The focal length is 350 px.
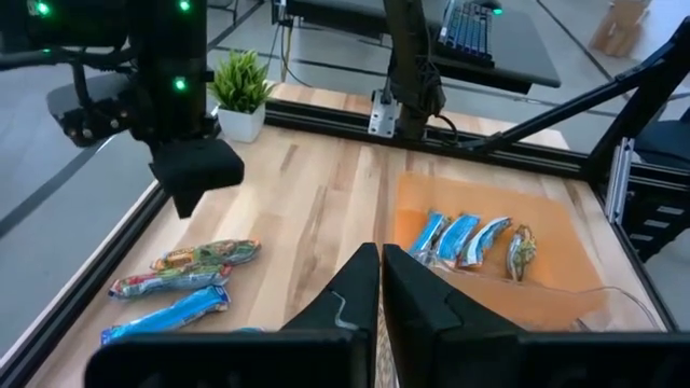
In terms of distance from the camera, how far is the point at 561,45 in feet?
11.811

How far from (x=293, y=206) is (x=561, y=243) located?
39.7 cm

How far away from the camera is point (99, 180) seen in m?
1.656

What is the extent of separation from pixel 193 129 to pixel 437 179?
0.365m

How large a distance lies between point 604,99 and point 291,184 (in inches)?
21.35

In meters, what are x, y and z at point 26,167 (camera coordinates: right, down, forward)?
(-1.551, -0.143, 1.665)

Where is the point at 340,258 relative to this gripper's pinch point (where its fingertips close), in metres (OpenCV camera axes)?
(-0.021, 0.066, 0.378)

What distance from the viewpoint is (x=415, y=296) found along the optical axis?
2.77 inches

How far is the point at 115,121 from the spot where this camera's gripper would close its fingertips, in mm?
251

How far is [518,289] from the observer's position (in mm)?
396

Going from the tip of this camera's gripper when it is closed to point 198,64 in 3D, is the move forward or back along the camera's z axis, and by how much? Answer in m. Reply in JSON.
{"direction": "forward", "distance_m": 0.170}

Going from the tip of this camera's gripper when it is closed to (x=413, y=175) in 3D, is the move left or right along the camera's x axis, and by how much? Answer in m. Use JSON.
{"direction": "right", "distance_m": 0.092}

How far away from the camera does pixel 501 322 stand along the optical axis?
6.1cm

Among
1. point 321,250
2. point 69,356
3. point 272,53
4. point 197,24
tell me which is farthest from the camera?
point 272,53

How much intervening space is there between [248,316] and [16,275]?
4.675ft

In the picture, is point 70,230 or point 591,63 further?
point 591,63

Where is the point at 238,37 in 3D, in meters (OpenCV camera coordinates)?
(-0.920, -1.347, 2.922)

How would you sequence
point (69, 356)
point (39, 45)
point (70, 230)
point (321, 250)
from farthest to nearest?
point (70, 230)
point (321, 250)
point (69, 356)
point (39, 45)

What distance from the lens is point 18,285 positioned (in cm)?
126.1

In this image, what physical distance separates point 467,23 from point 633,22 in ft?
11.645

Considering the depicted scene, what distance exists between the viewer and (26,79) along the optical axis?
7.149ft

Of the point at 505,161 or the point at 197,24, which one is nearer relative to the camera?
the point at 197,24

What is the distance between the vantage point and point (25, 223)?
4.746ft

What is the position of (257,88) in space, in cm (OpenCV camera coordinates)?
(-15.3, -18.2, 58.4)

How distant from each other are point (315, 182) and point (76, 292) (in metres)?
0.349

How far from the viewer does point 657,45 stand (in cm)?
330.4

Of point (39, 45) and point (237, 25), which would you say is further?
point (237, 25)
